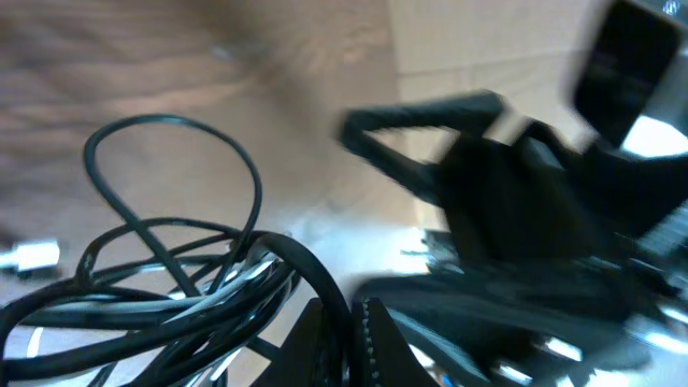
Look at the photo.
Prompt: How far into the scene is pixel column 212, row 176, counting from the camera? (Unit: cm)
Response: 33.0 centimetres

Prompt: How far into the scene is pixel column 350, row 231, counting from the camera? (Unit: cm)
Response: 59.7 centimetres

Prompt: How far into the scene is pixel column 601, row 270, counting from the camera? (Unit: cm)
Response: 10.8 centimetres

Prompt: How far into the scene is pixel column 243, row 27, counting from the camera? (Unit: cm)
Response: 36.3 centimetres

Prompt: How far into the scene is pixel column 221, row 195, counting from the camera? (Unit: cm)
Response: 34.0 centimetres

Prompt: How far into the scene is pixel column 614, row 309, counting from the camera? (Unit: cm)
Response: 9.6 centimetres

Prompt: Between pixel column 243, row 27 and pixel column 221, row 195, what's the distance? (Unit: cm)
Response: 17.7 centimetres

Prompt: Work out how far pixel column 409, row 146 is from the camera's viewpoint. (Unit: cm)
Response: 88.0 centimetres

